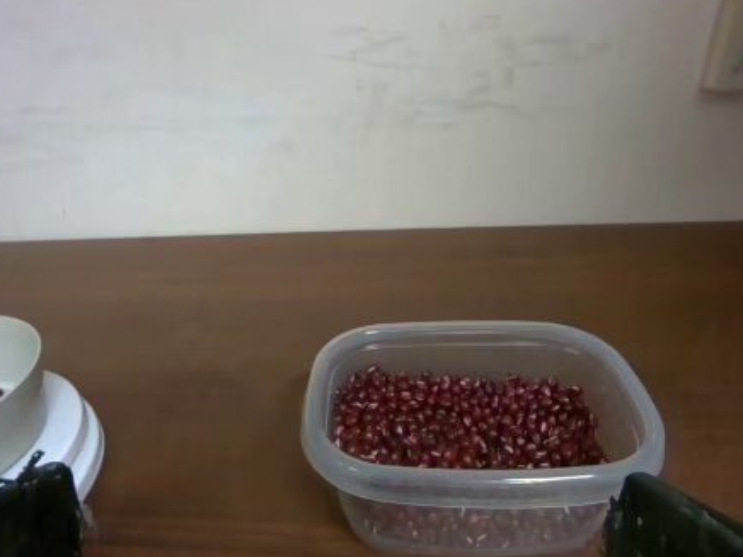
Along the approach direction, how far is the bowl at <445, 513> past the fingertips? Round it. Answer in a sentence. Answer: It's 11 centimetres.
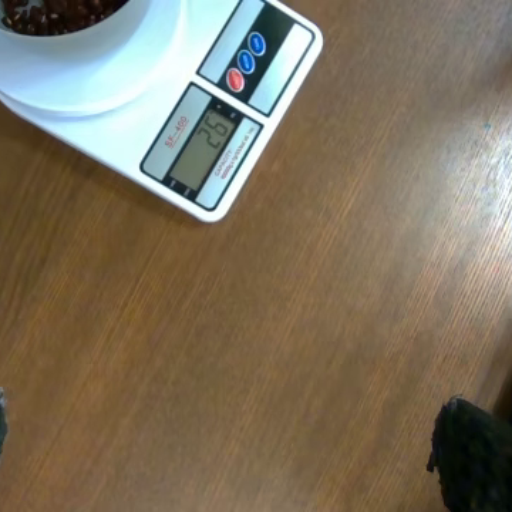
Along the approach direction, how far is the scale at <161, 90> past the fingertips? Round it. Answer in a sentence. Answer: It's 24 centimetres.
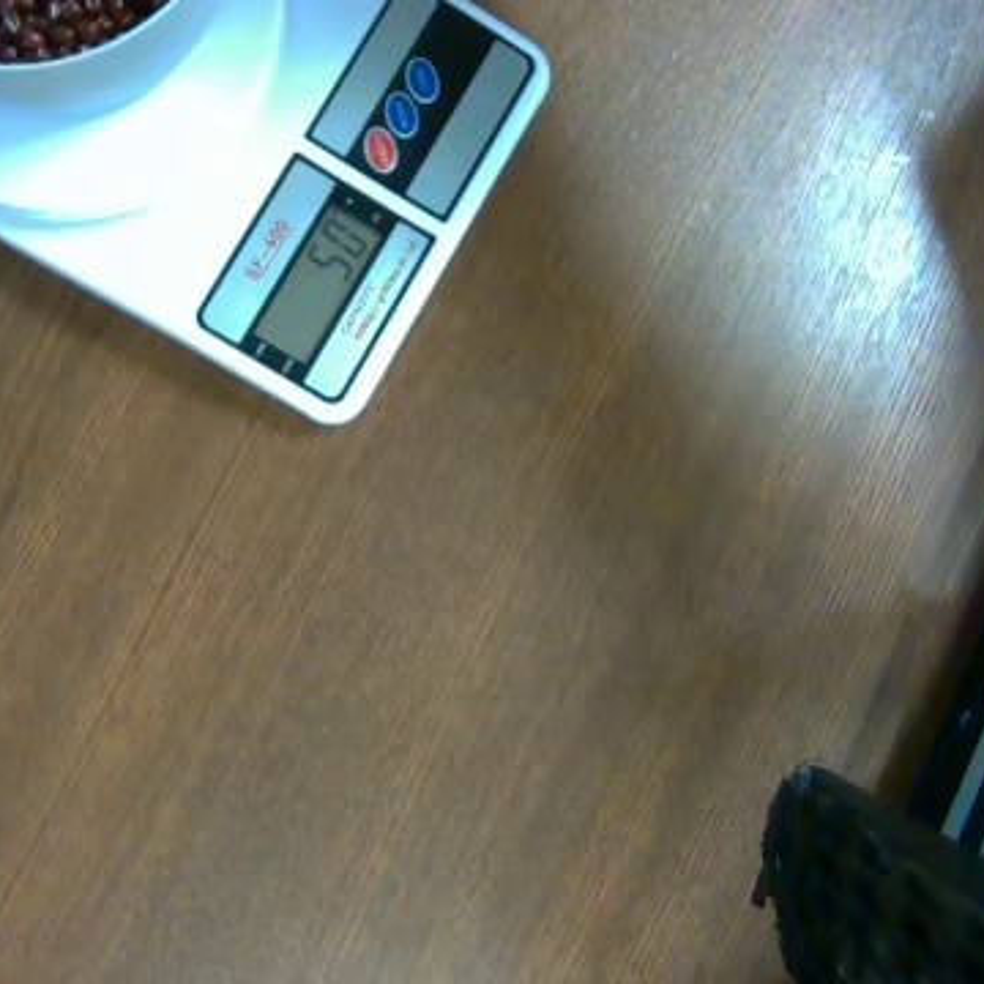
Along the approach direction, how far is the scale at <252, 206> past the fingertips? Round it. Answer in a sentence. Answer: It's 24 centimetres.
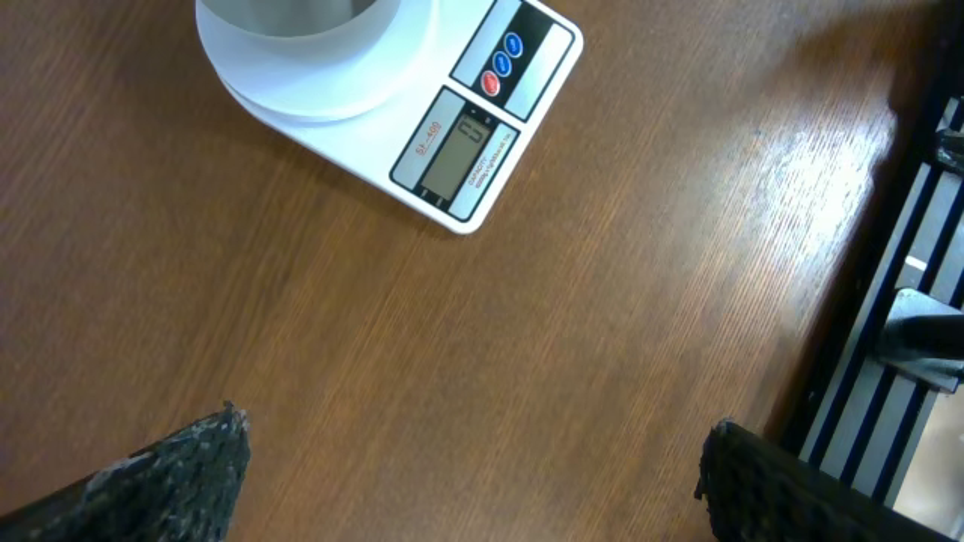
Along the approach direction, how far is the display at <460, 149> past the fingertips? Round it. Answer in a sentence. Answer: It's 23 centimetres.
